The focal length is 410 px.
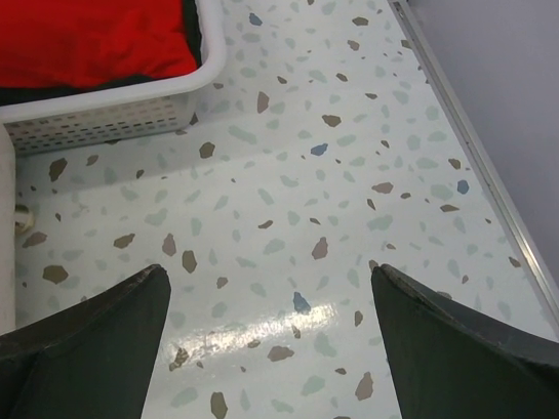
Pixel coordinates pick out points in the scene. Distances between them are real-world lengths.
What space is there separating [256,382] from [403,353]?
221mm

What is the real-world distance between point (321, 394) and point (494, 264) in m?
0.198

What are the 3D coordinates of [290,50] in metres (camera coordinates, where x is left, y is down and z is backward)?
(-0.012, -0.176, -0.453)

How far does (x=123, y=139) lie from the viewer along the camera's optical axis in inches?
15.41

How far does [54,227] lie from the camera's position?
35.0cm

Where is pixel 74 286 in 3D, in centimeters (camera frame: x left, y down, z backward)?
(17.2, 6.4, -33.1)

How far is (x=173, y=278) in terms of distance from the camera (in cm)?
34.0

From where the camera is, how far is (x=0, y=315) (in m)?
0.238

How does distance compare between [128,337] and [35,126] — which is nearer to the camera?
[128,337]

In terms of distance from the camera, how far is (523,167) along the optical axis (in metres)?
0.414

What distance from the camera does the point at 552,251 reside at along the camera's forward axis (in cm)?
40.0

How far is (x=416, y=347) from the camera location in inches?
4.25

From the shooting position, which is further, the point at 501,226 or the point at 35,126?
the point at 501,226

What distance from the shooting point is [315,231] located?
368 mm

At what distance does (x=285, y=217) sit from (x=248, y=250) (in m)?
0.046

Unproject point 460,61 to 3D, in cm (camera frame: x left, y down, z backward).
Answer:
(-21.0, -17.1, -47.6)

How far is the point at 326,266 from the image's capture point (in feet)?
1.165

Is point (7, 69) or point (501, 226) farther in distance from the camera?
point (501, 226)

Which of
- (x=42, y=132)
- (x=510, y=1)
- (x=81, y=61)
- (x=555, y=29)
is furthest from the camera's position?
(x=510, y=1)

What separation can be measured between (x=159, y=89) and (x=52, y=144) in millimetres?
143

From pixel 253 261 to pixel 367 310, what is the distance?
0.348ft

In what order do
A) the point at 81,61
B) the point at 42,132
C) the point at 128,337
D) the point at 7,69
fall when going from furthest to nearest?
1. the point at 42,132
2. the point at 81,61
3. the point at 7,69
4. the point at 128,337

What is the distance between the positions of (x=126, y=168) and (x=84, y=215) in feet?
0.190
